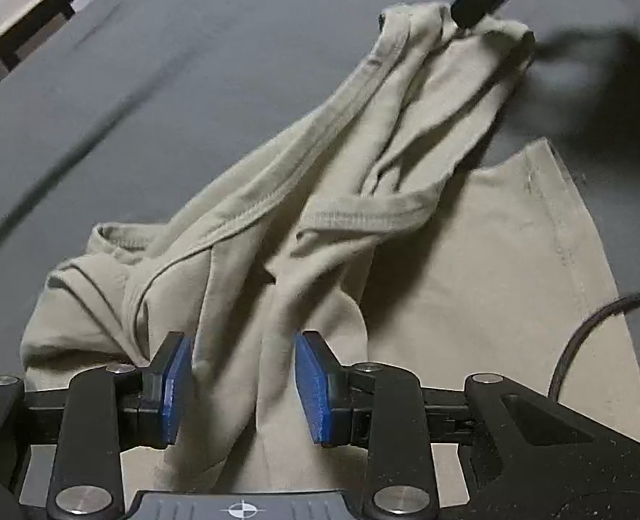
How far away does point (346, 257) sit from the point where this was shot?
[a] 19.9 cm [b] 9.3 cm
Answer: [a]
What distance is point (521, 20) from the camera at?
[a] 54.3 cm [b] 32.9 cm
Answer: [b]
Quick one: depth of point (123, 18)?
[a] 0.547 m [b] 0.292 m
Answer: [a]
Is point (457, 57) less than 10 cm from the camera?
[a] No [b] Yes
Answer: [a]
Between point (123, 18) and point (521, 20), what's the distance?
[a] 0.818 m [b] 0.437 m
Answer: [b]
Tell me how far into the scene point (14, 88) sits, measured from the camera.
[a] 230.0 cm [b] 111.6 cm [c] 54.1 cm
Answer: [c]
